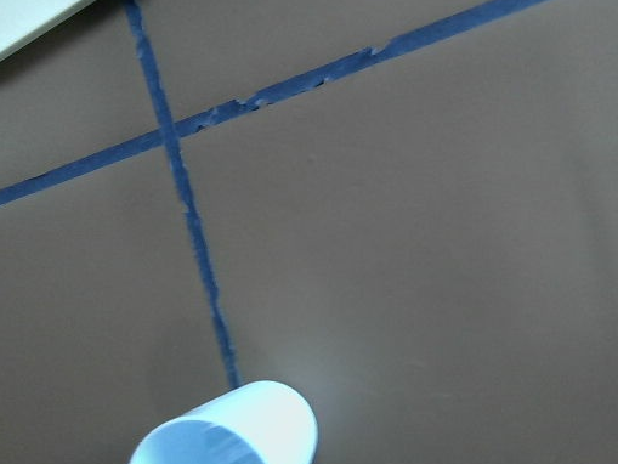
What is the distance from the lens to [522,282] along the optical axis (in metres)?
0.281

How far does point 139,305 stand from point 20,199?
107 millimetres

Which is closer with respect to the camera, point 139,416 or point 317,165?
point 317,165

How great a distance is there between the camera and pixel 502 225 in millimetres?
282

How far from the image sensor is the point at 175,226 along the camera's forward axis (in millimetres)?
336

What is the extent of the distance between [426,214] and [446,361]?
78 mm

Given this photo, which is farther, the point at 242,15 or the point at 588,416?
the point at 242,15

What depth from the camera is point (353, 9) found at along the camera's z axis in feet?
0.975

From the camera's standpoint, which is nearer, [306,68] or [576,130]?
[576,130]

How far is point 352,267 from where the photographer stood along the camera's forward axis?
0.306 metres

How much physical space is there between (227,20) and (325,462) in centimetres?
25.6

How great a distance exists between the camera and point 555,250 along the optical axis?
275 mm

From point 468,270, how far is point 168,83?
7.93 inches

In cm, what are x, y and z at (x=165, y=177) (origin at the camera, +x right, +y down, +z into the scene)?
(-8.5, -3.2, 33.6)

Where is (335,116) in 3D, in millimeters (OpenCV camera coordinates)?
(15, -63, 304)

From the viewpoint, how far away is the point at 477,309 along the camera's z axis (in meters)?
0.288

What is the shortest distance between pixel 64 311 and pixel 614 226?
32.3 centimetres

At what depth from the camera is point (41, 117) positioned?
1.178 ft

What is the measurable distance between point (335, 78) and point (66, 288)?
21.5cm

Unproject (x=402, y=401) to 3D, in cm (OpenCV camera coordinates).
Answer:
(5.1, 9.2, 30.3)

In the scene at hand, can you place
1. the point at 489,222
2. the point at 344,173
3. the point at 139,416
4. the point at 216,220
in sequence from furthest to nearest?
1. the point at 139,416
2. the point at 216,220
3. the point at 344,173
4. the point at 489,222

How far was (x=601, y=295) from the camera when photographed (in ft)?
0.887

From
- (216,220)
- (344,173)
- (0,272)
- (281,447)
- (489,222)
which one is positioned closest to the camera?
(281,447)
